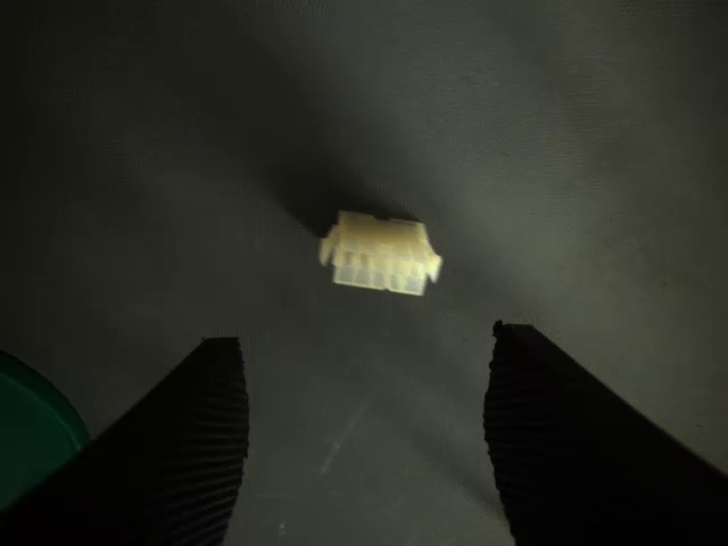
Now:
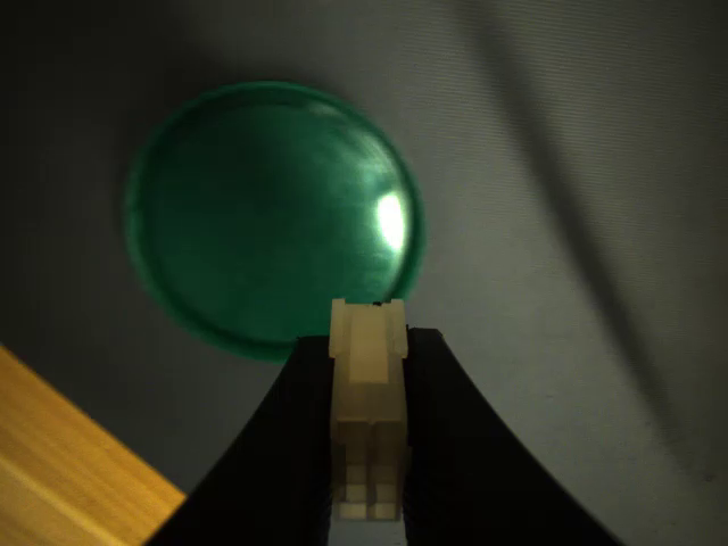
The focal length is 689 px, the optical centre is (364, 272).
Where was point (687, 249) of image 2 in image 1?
[450, 410]
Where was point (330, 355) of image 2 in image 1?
on the gripper
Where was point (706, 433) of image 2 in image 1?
out of view
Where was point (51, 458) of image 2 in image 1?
out of view
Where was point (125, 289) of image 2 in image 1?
out of view
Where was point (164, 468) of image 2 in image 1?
out of view
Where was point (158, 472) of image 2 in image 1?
out of view
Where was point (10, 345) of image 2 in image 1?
out of view
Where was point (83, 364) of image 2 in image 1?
out of view
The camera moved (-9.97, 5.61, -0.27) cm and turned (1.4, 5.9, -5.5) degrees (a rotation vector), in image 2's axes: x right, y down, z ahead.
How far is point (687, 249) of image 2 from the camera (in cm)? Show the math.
In image 1: (450, 410)
Lens distortion: small
With the camera's turn undone = (450, 410) rotated by (-1.4, -5.9, 5.5) degrees = (365, 431)
Disparity in x = 365 - 687 = -322 px
Pixels from centre = 365 - 364 = 1 px
Depth = (focal length × move right - pixels from centre × move ahead) / disparity = (689 × (-9.97) - 1 × (-0.27)) / (-322) = (-6869.33 - (-0.27)) / (-322) = -6869.06 / (-322) = 21.3 cm
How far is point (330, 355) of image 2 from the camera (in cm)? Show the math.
In image 1: it moves with the camera, so can't triangulate
Depth ≈ 10.6 cm
